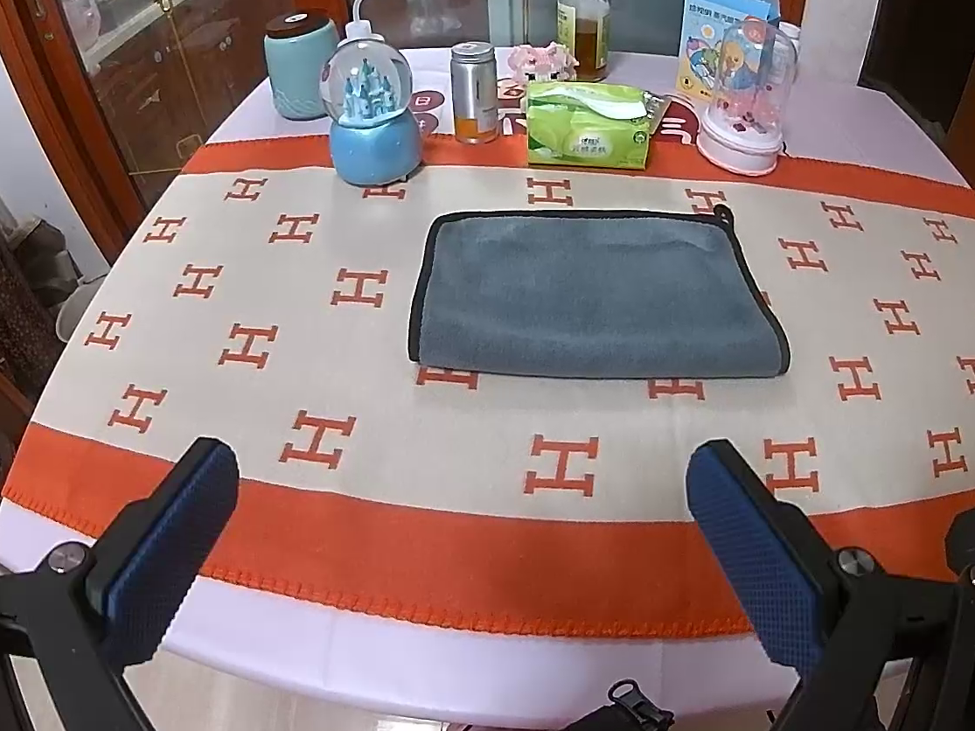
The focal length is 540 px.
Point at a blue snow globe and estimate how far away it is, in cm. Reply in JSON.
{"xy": [372, 119], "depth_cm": 53.3}
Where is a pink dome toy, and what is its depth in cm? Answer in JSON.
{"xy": [745, 112], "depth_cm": 52.9}
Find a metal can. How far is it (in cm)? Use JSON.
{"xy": [474, 94], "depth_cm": 58.5}
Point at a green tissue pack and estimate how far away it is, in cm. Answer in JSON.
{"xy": [587, 133], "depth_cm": 54.0}
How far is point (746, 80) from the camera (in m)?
0.494
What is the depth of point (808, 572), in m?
0.064
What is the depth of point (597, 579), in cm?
29.2
